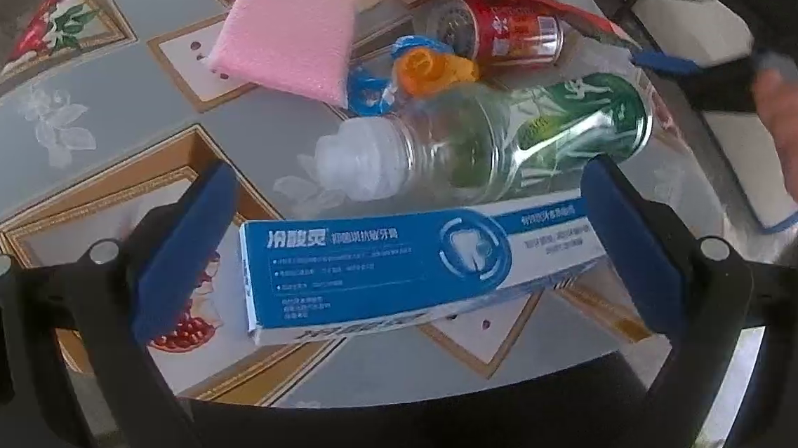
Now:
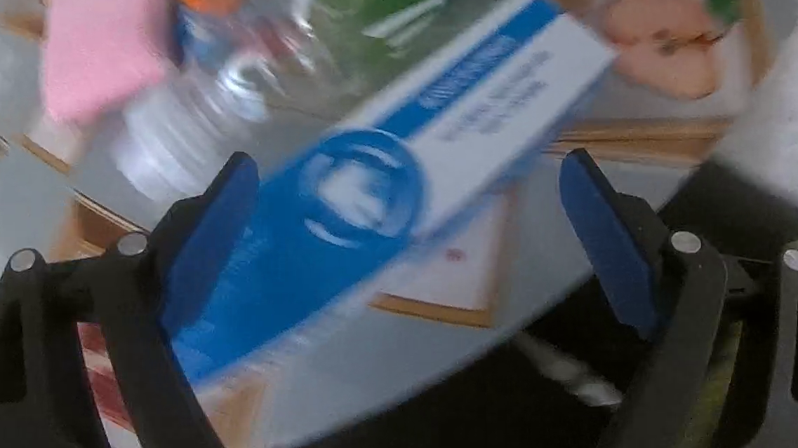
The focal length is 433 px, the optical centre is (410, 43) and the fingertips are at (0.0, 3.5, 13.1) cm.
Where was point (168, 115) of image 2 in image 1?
[389, 141]
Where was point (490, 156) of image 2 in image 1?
[544, 267]
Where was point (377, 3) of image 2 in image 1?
[533, 159]
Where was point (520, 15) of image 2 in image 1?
[582, 200]
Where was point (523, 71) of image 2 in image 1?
[575, 230]
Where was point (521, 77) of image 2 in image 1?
[573, 232]
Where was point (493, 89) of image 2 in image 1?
[558, 231]
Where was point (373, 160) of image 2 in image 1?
[486, 235]
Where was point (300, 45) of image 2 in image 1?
[497, 160]
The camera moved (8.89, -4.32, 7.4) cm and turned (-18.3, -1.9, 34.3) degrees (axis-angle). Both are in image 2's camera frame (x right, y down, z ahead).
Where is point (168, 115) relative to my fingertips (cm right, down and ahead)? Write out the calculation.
Same point in image 1: (389, 141)
Lens distortion: too large to triangulate
Depth: about 12.9 cm
Right of the camera: about -8.2 cm
Down from the camera: about 2.5 cm
From the fingertips = (right, down, depth) - fingertips = (-8.2, 2.5, 12.9) - (0.0, 3.5, 13.1) = (-8.2, -1.0, -0.2) cm
Between the fingers? no
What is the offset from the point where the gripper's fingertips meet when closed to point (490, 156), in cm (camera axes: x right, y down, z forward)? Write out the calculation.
Same point in image 1: (544, 267)
Lens distortion: too large to triangulate
Depth: about 13.4 cm
Right of the camera: about 2.6 cm
Down from the camera: about 3.7 cm
From the fingertips = (right, down, depth) - fingertips = (2.6, 3.7, 13.4) - (0.0, 3.5, 13.1) = (2.6, 0.2, 0.3) cm
Between the fingers? maybe
